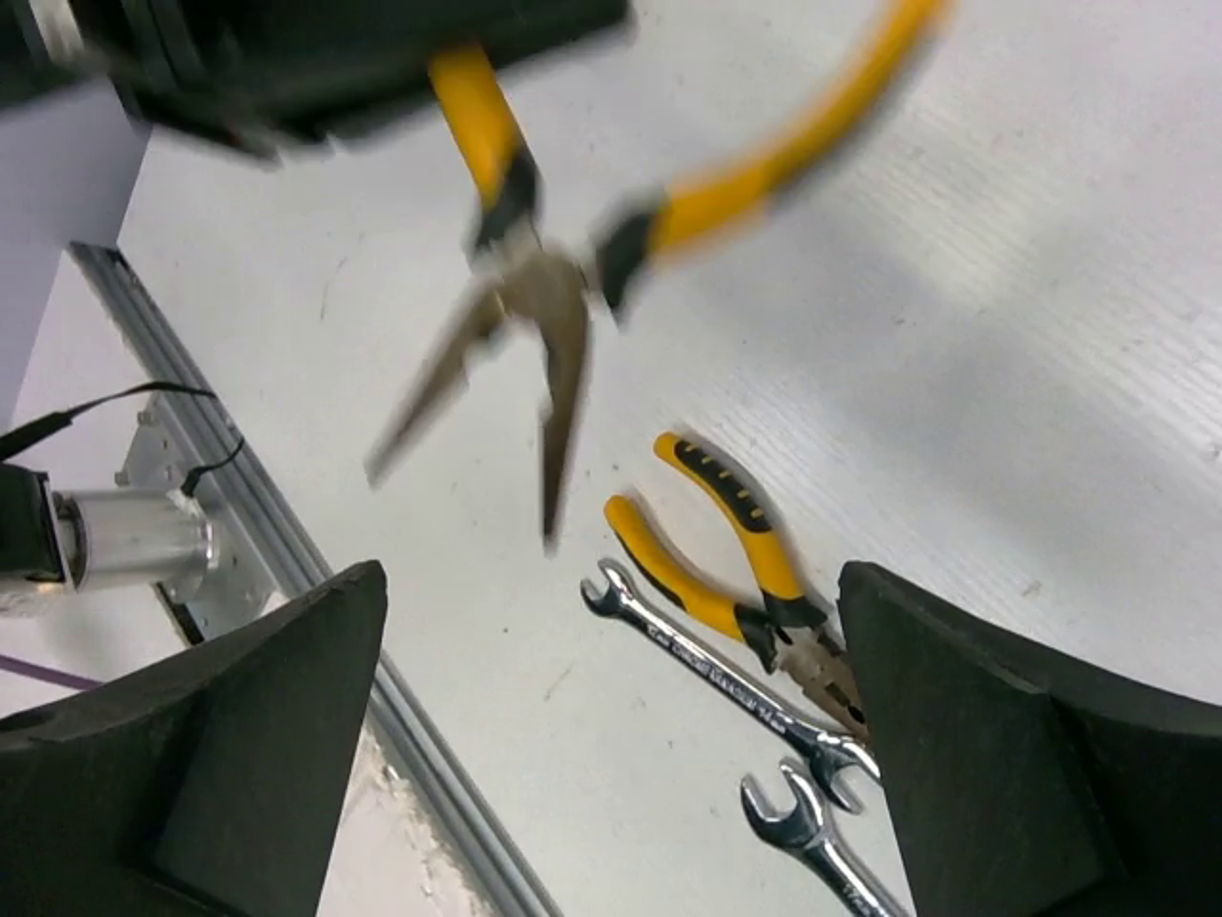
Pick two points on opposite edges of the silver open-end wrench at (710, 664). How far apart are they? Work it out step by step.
Physical size ~ 12.1 cm
Edges: (607, 582), (841, 768)
Apparent size = sqrt((841 - 607)**2 + (768 - 582)**2) = 299 px
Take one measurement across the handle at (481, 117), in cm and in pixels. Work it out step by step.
Physical size ~ 3.9 cm
Edges: (462, 46), (511, 227)
Apparent size = sqrt((511 - 462)**2 + (227 - 46)**2) = 188 px
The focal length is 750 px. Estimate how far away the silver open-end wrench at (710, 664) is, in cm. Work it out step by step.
Distance = focal length * physical size / apparent size = 750 * 12.1 / 299 = 30.4 cm
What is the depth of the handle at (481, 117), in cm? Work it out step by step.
Distance = focal length * physical size / apparent size = 750 * 3.9 / 188 = 15.6 cm
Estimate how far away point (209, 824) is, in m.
0.09
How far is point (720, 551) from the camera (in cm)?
30.8
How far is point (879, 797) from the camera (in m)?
0.28
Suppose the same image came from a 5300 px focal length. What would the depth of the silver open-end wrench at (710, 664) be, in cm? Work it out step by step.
Distance = focal length * physical size / apparent size = 5300 * 12.1 / 299 = 214.5 cm
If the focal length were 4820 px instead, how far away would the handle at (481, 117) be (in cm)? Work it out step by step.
Distance = focal length * physical size / apparent size = 4820 * 3.9 / 188 = 100.0 cm
